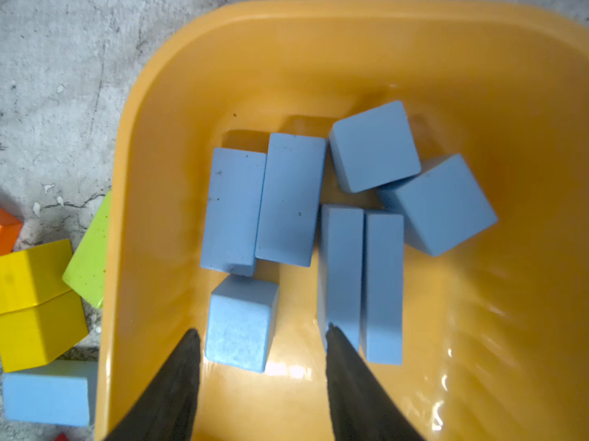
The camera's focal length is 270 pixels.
<question>sideways offset the yellow tub near x=532, y=309 vs gripper</question>
<answer>10.3 cm right.</answer>
<question>The yellow cube near x=36, y=333 left of the gripper?</question>
<answer>Yes.</answer>
<question>For the fingertips to meet the blue block near x=296, y=154, what sideways, vertical and forward/back shift is required?</question>
<answer>1.5 cm right; 4.4 cm up; 6.4 cm forward.</answer>
<question>Along the gripper's pointing direction, how far is the fingertip plane from the yellow cube near x=36, y=333?</question>
<answer>3.6 cm.</answer>
